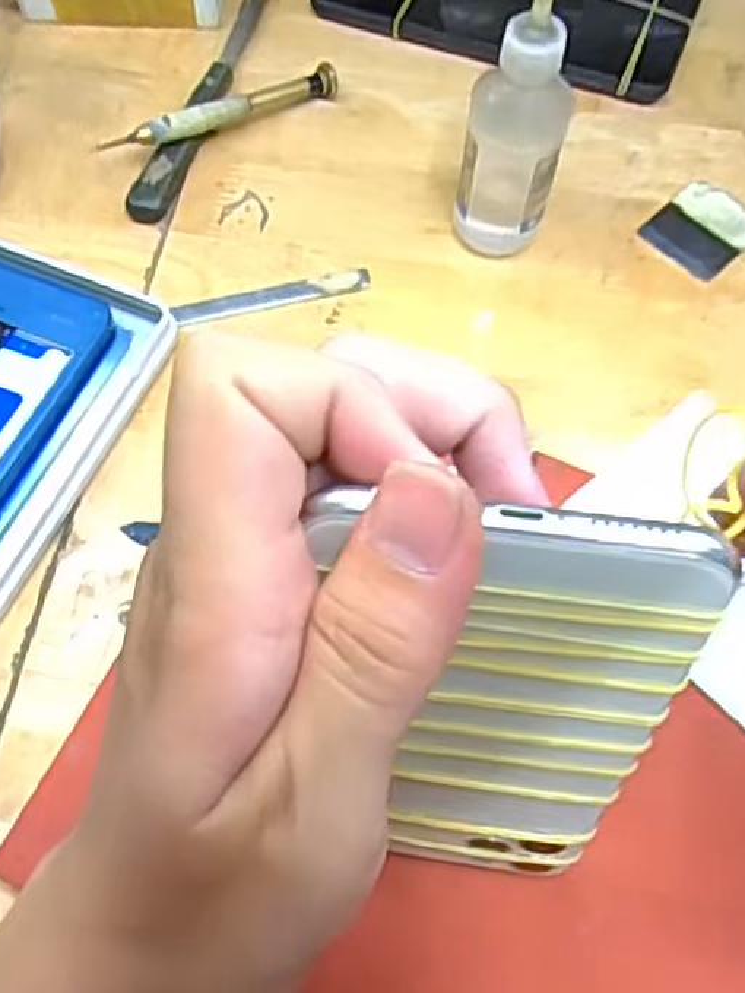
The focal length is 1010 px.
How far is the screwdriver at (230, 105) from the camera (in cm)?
41.3
